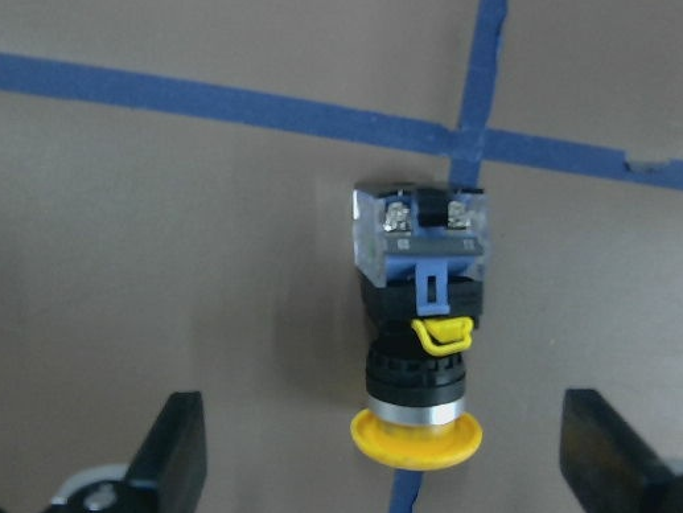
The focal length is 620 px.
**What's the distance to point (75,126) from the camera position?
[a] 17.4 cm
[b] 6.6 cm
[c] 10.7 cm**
a

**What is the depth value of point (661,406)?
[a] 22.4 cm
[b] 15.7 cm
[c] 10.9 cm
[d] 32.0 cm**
a

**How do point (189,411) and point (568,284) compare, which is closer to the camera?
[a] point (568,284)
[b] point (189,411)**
b

